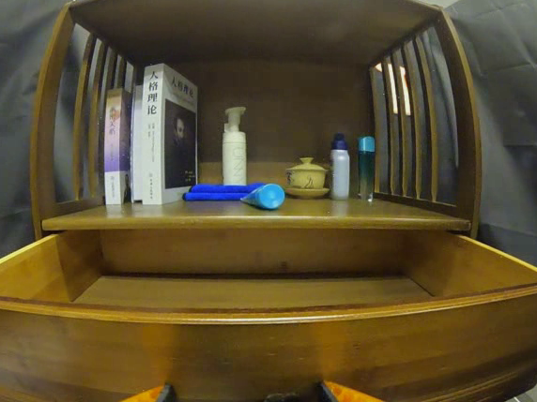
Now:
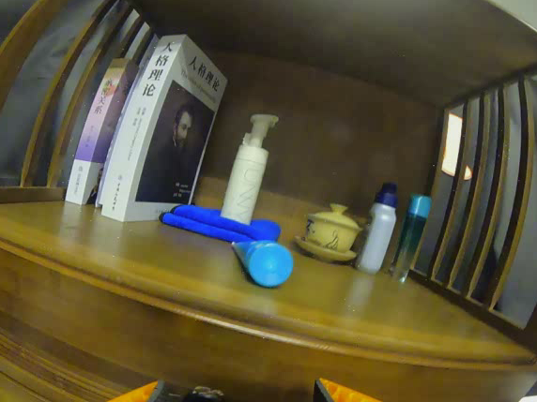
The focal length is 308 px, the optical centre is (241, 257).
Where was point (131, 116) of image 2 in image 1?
[144, 131]
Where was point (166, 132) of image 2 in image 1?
[171, 137]
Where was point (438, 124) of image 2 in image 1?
[367, 80]
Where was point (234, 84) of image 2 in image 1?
[202, 88]
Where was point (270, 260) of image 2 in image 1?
[270, 193]
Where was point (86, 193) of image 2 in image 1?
[122, 194]
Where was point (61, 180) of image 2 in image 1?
[98, 190]
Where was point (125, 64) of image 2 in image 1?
[120, 92]
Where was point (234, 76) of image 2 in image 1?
[200, 82]
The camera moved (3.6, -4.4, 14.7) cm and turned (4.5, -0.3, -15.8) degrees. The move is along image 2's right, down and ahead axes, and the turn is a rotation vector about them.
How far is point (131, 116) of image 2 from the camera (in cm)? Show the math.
Match in image 1: (144, 131)
Lens distortion: too large to triangulate
Depth by eye ≈ 28.5 cm
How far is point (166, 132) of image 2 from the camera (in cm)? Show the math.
Match in image 1: (171, 137)
Lens distortion: too large to triangulate
Depth by eye ≈ 31.8 cm
